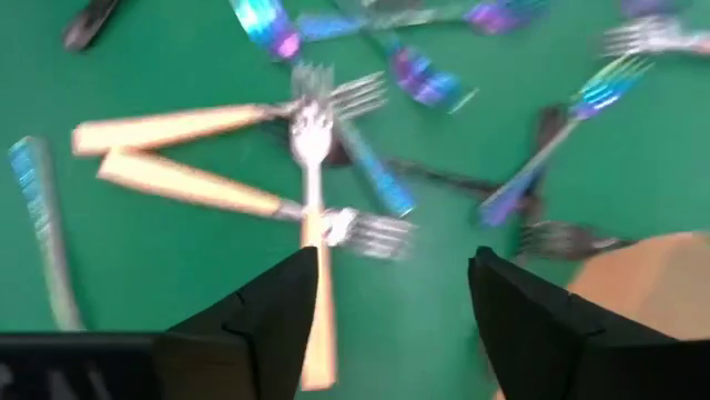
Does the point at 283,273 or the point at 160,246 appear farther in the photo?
the point at 160,246

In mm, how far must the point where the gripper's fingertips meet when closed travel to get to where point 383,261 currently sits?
136

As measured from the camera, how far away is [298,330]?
85 millimetres

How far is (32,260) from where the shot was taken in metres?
0.220

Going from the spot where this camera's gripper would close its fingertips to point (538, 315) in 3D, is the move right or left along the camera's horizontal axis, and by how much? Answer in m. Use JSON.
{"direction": "right", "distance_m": 0.024}

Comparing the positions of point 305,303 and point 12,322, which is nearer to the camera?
point 305,303

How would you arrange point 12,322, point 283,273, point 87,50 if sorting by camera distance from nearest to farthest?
point 283,273
point 12,322
point 87,50

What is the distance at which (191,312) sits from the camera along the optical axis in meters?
0.224

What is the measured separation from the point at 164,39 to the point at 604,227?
0.349 meters

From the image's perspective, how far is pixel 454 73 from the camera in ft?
0.907

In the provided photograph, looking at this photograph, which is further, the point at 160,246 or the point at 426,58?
the point at 426,58

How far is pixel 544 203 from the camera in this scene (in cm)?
26.3

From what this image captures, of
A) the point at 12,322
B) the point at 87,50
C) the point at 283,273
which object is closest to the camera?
the point at 283,273

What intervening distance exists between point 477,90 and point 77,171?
286 mm

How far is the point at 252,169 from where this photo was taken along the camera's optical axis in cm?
24.6

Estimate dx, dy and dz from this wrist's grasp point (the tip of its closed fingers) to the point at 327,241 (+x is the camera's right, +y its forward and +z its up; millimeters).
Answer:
(-32, 131, -8)

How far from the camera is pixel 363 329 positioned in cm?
23.3

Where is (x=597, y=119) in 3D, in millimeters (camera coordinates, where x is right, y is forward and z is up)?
(188, 282, 65)

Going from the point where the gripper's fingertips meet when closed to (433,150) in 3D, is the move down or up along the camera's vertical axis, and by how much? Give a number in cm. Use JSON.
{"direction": "up", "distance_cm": 5.6}

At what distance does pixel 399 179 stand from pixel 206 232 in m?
0.135

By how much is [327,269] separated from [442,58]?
182mm

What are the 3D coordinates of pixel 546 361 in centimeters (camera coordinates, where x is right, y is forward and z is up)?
(3.6, 6.8, -3.0)

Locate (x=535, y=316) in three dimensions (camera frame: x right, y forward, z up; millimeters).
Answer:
(35, 71, -23)

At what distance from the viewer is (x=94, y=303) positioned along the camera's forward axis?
21.9 cm

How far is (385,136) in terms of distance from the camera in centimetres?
26.0

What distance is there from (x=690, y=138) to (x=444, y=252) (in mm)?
230

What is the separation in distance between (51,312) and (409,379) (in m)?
0.224
